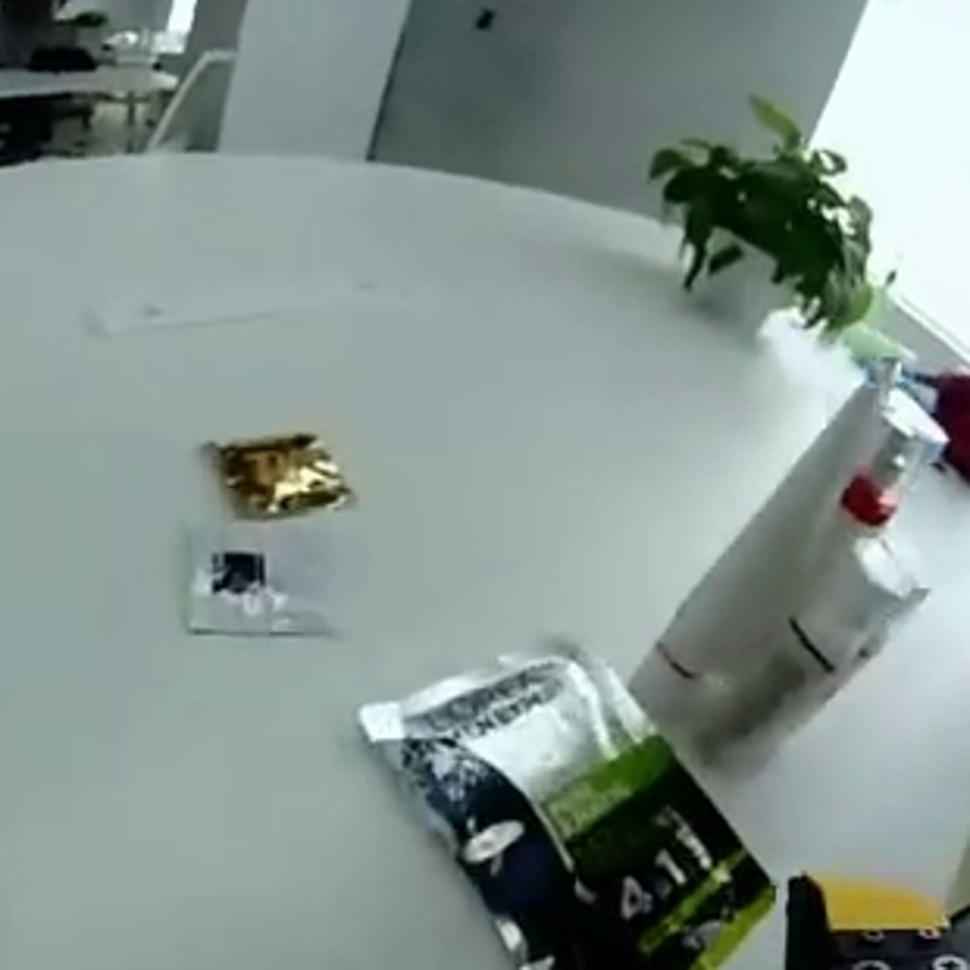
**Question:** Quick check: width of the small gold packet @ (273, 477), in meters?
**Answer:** Best guess: 0.061 m.

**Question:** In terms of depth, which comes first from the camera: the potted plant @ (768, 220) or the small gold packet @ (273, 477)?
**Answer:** The small gold packet is closer to the camera.

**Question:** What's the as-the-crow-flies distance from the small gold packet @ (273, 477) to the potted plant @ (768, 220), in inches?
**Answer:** Approximately 31.7 in.

